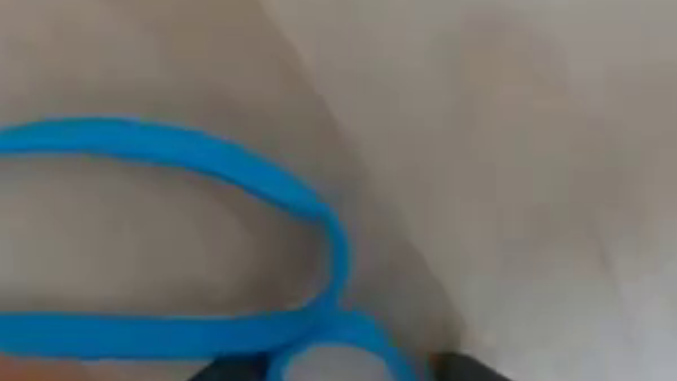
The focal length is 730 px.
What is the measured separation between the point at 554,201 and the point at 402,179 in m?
0.020

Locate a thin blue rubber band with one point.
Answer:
(46, 237)

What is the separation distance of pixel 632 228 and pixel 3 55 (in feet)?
0.270

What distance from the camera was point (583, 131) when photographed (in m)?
0.094

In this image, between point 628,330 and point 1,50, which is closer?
point 1,50

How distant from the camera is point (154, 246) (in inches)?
3.74

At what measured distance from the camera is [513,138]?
9.4 centimetres

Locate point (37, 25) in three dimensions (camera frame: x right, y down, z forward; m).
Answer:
(-0.035, -0.019, 0.084)

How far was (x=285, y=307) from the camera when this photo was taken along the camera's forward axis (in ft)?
0.328

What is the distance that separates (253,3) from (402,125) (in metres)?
0.023

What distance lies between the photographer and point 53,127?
3.40 inches

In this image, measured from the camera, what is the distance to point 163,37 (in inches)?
3.39

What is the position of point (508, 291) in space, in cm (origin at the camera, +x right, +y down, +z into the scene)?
(2.3, 1.4, 10.2)

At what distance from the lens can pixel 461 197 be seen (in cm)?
9.6

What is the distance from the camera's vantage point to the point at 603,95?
93mm
